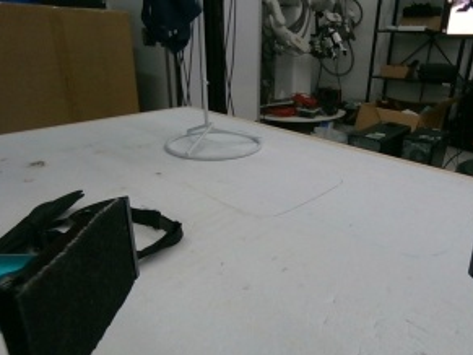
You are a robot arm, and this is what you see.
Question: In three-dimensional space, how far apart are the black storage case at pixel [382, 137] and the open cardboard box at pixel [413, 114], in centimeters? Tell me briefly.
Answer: 94.0 cm

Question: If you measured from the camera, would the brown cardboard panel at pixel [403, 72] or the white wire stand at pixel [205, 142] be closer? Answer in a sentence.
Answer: The white wire stand is closer to the camera.

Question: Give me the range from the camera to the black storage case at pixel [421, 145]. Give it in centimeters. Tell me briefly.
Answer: Around 166.5 cm.

